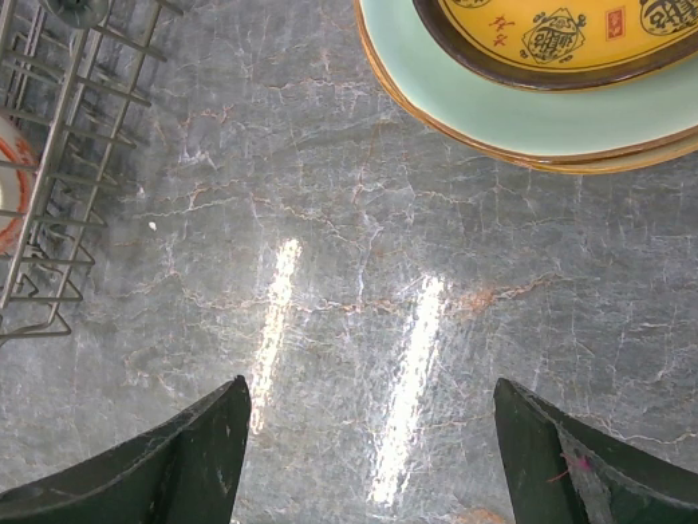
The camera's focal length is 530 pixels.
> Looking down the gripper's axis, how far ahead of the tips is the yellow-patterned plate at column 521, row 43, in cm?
12.6 cm.
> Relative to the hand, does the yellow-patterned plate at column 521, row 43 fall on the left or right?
Right.
